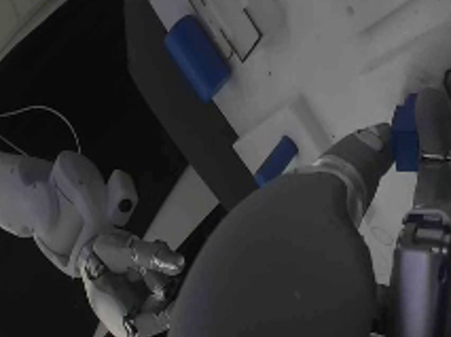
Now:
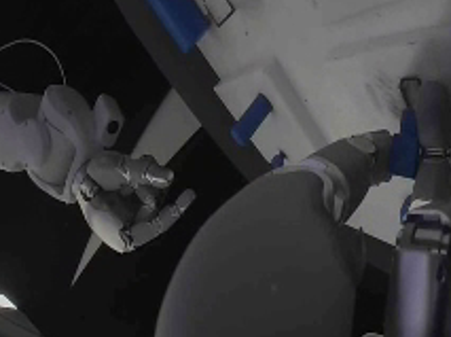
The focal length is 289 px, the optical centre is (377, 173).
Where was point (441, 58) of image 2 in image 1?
out of view
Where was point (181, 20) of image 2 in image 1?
[200, 67]
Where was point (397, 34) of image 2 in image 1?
[438, 27]
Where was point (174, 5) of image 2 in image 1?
[195, 51]
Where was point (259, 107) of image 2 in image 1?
[282, 151]
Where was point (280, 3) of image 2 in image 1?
[309, 27]
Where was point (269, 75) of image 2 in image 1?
[295, 111]
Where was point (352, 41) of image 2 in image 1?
[388, 50]
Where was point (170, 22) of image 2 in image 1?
[190, 68]
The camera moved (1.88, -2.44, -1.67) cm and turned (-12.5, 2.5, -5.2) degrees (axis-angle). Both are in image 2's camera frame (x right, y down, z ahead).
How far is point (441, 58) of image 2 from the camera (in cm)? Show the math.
Match in image 1: out of view, so can't triangulate
Depth ≈ 11.1 cm
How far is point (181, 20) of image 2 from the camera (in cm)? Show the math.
Match in image 1: (200, 67)
Lens distortion: too large to triangulate
Depth ≈ 19.7 cm
